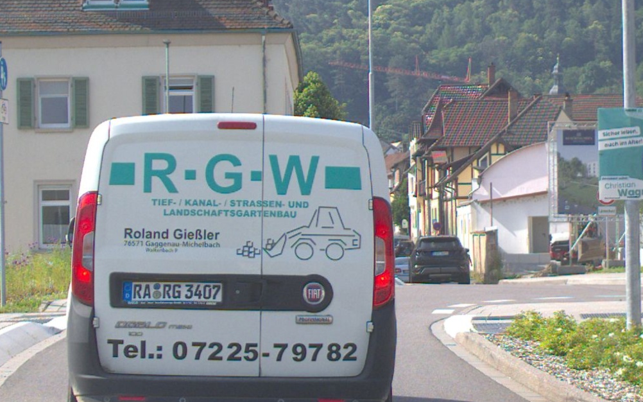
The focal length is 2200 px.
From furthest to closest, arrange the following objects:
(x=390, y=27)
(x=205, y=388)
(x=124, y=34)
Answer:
(x=124, y=34) > (x=390, y=27) > (x=205, y=388)

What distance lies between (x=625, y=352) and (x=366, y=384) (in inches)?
249

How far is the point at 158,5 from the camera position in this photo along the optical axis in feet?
243

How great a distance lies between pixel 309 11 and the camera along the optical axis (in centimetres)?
7388

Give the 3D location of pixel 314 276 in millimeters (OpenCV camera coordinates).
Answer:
(-38, 375, 11023)

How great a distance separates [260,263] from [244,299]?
1.04 ft

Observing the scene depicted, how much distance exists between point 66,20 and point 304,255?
209ft

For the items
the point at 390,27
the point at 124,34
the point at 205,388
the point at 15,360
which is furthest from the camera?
the point at 124,34

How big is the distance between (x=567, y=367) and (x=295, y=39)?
5733cm

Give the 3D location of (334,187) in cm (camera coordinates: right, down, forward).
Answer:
(6, -7, 1111)

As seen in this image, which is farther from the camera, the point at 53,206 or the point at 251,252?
the point at 53,206

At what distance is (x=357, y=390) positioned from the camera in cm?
1095

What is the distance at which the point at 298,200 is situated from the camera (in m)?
11.1

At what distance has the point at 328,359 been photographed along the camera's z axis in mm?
11051

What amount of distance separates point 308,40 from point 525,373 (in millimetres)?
59205

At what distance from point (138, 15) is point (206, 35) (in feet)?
7.94

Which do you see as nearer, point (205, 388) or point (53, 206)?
point (205, 388)

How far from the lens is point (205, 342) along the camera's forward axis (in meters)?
11.0

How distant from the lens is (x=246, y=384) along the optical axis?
10.9m

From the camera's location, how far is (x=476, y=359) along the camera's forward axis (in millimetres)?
18508

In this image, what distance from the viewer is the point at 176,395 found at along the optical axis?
429 inches

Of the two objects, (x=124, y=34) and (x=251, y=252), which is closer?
(x=251, y=252)

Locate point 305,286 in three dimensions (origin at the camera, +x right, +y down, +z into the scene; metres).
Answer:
(-0.08, 0.42, 10.99)
